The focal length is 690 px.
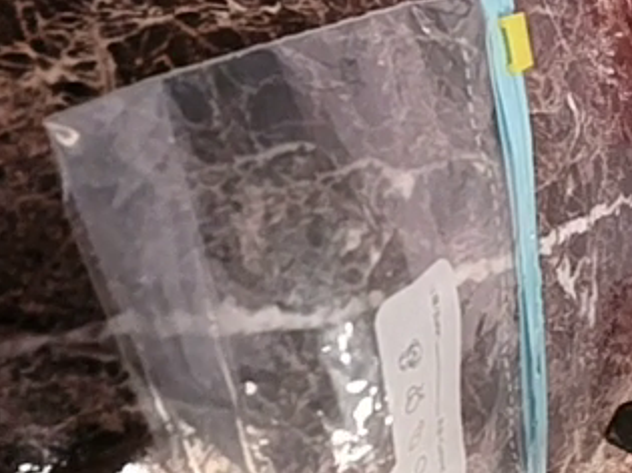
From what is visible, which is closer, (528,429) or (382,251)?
(382,251)

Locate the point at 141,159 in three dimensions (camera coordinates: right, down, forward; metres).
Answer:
(-0.026, -0.012, 0.101)

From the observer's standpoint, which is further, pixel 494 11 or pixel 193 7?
pixel 494 11

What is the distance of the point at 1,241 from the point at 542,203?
157mm

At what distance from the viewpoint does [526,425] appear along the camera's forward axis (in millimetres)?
205

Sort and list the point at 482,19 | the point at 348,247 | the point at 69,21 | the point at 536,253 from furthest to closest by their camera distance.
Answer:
the point at 536,253, the point at 482,19, the point at 348,247, the point at 69,21

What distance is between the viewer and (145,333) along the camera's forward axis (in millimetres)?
104

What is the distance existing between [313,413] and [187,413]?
0.031m

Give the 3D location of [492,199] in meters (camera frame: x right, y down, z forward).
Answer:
(0.046, -0.009, 0.175)

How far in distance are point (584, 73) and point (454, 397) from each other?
119 millimetres

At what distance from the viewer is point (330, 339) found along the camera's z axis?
0.134 meters

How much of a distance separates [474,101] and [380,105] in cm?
3.7

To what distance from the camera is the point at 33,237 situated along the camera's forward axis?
0.089 meters

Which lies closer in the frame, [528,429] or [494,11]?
[494,11]

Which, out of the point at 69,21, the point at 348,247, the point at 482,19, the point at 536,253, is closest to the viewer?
the point at 69,21

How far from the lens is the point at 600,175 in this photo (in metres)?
0.230

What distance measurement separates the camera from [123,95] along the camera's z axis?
0.319 ft

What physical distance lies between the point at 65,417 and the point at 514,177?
0.133 meters

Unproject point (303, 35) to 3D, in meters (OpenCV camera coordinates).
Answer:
(-0.002, -0.037, 0.122)

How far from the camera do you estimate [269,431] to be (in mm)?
125

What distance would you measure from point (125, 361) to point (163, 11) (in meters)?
0.055

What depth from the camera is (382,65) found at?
139mm

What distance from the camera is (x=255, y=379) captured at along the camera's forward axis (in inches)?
4.77
